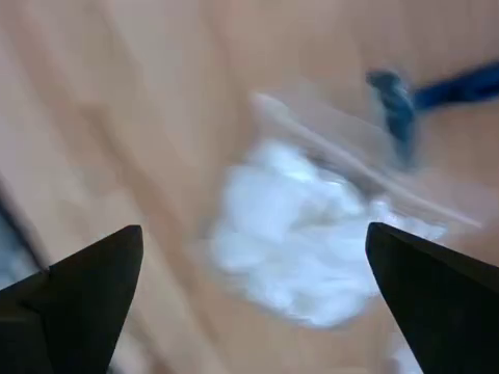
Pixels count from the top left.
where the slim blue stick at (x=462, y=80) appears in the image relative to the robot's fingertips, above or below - above
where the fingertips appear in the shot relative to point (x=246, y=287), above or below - above
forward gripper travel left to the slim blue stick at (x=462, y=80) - 2 cm
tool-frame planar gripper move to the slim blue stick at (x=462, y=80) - 7 cm right, then 5 cm up
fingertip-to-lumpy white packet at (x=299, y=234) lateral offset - 2 cm right
